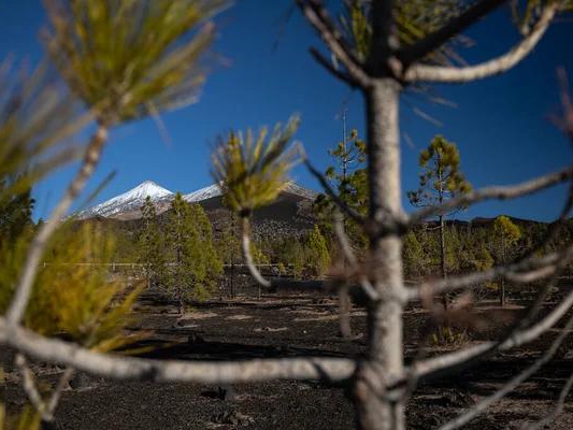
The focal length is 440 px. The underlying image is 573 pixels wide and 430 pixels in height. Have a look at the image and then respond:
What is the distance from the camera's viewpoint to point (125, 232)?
69851 mm

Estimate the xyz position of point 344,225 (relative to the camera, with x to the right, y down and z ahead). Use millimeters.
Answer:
(2800, 494, 21276)

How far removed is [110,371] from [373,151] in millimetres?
886

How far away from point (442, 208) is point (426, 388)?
10744 millimetres

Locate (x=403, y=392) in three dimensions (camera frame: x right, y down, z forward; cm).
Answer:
(30, 45, 112)

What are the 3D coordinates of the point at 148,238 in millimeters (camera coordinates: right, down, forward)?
(-11216, 1891, 36281)

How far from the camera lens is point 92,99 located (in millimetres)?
969

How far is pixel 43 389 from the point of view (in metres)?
1.66

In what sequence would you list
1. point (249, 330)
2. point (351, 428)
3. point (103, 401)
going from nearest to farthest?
1. point (351, 428)
2. point (103, 401)
3. point (249, 330)

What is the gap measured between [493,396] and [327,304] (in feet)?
102

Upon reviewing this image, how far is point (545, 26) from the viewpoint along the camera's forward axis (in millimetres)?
1481

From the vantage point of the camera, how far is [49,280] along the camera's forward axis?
1.47m

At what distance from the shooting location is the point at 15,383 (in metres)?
12.4

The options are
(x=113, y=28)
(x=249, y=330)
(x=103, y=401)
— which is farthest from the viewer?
(x=249, y=330)

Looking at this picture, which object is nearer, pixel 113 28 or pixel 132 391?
pixel 113 28

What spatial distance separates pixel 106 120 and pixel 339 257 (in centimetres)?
68

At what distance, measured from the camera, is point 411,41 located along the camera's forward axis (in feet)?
6.05

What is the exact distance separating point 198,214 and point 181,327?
1492cm

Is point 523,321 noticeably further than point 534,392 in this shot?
No

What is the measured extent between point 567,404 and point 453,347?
241 inches

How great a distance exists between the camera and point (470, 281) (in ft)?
4.04

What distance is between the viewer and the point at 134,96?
99 cm

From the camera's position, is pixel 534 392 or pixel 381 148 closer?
pixel 381 148
